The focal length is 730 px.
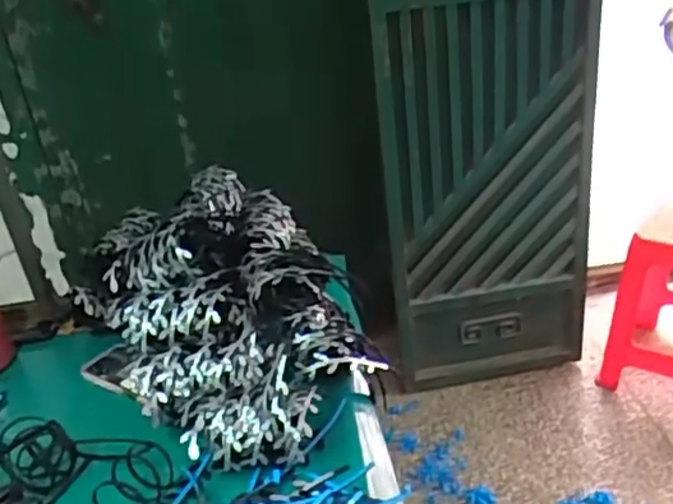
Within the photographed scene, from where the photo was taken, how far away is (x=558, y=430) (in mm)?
1856

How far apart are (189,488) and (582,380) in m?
1.496

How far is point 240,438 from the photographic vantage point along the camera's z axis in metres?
0.807

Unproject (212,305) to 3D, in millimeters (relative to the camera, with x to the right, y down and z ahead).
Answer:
(-154, 67, 921)

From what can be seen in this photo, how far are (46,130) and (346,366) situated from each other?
130.0 centimetres

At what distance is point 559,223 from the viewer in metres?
1.898

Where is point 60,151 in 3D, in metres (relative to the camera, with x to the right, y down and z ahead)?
(-0.700, -0.256, 1.906)

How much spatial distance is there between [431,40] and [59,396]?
124.5 centimetres

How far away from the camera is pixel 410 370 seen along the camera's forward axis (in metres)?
2.008

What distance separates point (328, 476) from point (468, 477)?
40.41 inches

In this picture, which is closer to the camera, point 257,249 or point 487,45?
point 257,249

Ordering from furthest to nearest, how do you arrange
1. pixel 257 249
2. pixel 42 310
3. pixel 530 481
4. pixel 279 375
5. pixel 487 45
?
pixel 487 45 > pixel 530 481 > pixel 42 310 > pixel 257 249 > pixel 279 375

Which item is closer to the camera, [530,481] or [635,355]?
[530,481]

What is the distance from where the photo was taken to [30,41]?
1.757 meters

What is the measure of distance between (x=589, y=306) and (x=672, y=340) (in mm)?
257

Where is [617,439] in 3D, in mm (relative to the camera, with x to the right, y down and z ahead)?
(718, 480, 1813)

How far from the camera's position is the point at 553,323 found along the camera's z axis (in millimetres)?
1987

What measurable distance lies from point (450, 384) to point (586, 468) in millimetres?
453

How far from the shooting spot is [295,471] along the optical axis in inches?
32.34

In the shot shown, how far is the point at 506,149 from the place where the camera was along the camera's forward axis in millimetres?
1866

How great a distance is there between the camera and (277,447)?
2.643 feet

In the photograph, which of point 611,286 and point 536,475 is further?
point 611,286

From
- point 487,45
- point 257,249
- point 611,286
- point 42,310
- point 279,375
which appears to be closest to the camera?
point 279,375
